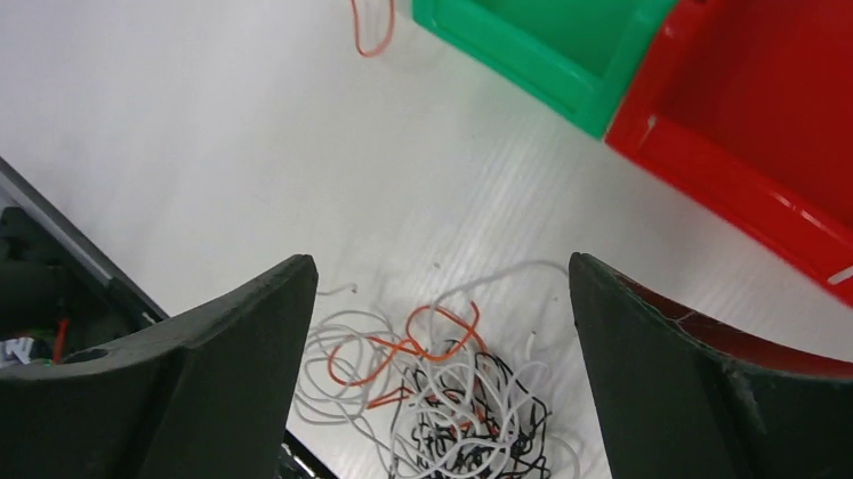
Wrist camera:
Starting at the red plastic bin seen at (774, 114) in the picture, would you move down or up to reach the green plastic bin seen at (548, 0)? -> up
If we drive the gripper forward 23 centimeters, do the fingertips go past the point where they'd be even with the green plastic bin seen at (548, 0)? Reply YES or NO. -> YES
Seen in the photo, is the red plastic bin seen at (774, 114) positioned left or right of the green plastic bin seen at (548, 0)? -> right
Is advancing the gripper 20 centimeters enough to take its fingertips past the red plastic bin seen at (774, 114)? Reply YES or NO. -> YES
